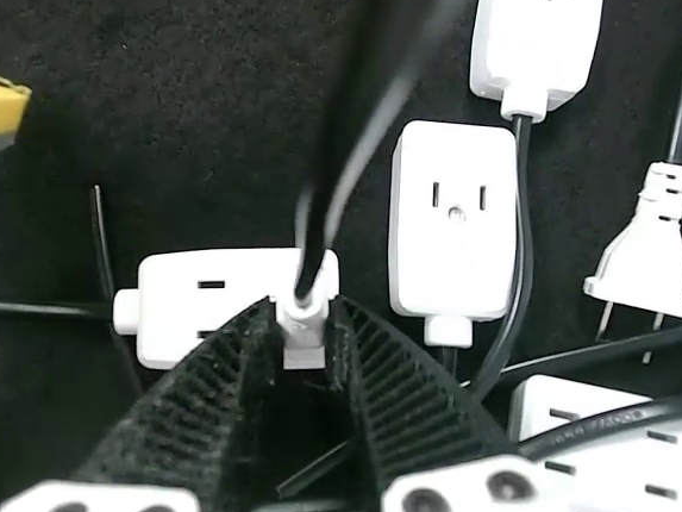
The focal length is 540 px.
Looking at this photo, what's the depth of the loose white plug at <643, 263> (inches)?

5.2 in.

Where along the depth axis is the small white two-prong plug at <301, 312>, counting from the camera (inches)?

4.9 in.

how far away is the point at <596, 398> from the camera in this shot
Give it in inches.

4.8 in.

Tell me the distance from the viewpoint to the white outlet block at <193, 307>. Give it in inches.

5.1 in.

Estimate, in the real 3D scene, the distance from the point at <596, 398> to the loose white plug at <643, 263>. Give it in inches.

1.4 in.

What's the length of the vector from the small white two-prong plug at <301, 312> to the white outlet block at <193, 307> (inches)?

1.0 in.

